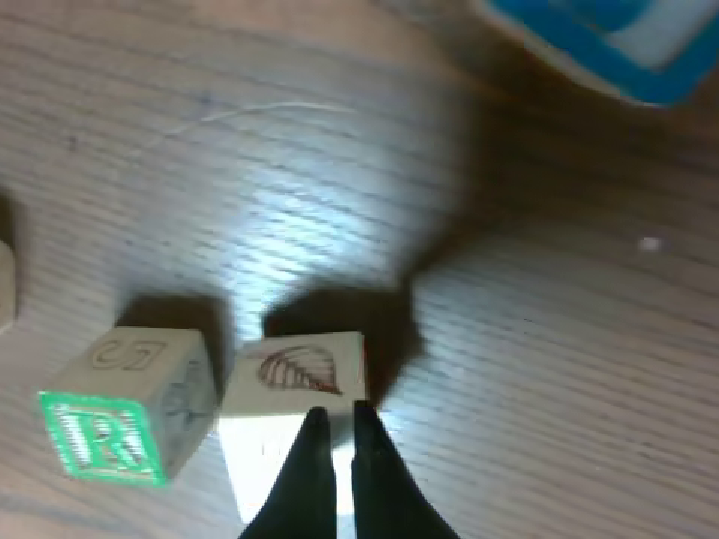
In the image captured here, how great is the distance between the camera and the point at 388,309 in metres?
0.118

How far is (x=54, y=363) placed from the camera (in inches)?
5.88

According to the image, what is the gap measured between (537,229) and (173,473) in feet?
0.339

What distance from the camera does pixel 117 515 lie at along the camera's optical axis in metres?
0.178

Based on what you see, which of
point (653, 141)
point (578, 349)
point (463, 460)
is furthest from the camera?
point (463, 460)

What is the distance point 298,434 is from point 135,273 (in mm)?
74

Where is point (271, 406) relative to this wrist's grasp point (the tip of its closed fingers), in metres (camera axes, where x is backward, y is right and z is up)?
(-0.006, -0.012, 0.006)

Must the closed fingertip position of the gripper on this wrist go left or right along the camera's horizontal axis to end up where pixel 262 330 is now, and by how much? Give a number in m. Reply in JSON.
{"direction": "left", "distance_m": 0.019}

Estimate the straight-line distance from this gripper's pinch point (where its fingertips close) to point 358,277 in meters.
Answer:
0.039

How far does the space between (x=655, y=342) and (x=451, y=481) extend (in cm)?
6.5

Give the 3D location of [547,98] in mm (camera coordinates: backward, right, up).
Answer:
(-93, 35, 32)

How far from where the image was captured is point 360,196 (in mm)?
108

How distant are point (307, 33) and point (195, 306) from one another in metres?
0.074

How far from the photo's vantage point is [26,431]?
16.7 cm

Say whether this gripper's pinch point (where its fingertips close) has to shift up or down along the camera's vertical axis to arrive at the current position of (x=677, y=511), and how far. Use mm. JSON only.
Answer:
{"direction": "down", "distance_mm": 27}

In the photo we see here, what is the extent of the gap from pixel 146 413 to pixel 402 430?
0.218 feet

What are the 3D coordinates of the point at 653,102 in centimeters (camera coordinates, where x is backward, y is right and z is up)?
(-6.4, 3.7, 2.1)

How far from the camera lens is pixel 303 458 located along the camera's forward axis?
71 millimetres

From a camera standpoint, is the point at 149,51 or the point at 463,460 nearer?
the point at 149,51

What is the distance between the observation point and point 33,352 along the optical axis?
0.489ft

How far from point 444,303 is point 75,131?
98 mm

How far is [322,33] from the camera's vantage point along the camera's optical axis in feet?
0.311

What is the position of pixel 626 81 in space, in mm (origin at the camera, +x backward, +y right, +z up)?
(-63, 34, 24)

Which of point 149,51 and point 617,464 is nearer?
point 149,51

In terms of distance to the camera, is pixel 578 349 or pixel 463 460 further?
pixel 463 460

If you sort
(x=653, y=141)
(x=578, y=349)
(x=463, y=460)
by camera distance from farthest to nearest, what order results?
(x=463, y=460) > (x=578, y=349) > (x=653, y=141)

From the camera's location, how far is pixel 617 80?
0.063 meters
